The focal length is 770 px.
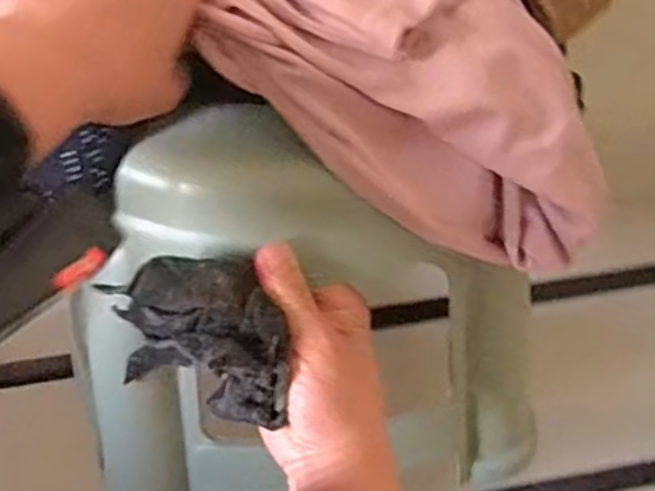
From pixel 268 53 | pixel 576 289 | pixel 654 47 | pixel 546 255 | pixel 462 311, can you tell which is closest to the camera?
pixel 268 53

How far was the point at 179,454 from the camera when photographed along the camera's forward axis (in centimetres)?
45.4

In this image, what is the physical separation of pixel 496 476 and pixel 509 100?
28.5cm

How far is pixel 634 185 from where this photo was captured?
0.860m

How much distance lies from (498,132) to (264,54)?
0.112m

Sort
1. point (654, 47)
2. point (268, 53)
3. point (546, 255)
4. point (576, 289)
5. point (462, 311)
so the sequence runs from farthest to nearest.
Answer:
point (654, 47) > point (576, 289) > point (462, 311) > point (546, 255) > point (268, 53)

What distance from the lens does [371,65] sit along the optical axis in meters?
0.342

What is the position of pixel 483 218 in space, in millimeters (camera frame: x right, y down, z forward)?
(77, -13, 381)

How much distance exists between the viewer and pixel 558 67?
36.8cm

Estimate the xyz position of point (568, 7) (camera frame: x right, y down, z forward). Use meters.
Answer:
(0.117, -0.116, 0.379)

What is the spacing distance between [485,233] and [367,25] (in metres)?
0.120

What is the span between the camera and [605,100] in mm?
896

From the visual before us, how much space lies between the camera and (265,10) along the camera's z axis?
0.342 meters

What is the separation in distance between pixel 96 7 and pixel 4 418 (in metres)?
0.630

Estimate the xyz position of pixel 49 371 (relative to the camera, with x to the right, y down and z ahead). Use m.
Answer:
(-0.193, 0.087, 0.535)

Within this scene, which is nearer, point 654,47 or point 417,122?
point 417,122

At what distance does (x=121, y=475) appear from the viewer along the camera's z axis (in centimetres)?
46.9

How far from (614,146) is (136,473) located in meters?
0.648

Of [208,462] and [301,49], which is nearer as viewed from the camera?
[301,49]

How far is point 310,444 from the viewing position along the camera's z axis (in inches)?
13.94

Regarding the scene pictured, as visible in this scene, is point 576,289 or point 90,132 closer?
point 90,132

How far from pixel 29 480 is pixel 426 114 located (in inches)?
25.97

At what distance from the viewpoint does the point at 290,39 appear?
33.8 centimetres
